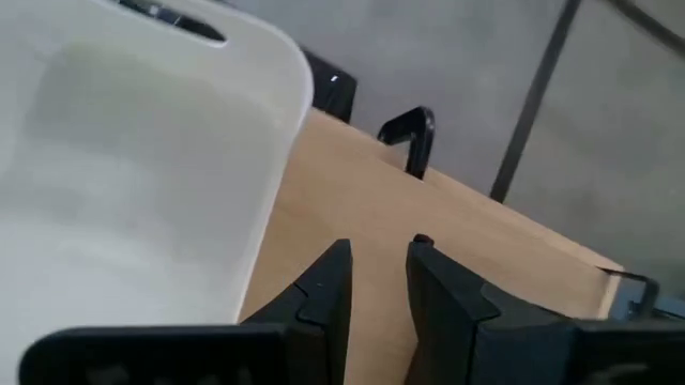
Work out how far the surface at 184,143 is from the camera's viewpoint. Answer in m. It's 0.195 metres away.
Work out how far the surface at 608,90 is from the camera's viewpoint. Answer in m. It's 1.368 metres away.
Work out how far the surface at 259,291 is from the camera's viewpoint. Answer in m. It's 0.207 metres away.
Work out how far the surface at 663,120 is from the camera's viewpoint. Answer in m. It's 1.438 metres away.
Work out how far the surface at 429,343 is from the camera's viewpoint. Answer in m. It's 0.086 metres away.
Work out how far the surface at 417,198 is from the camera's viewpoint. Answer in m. It's 0.232 metres away.
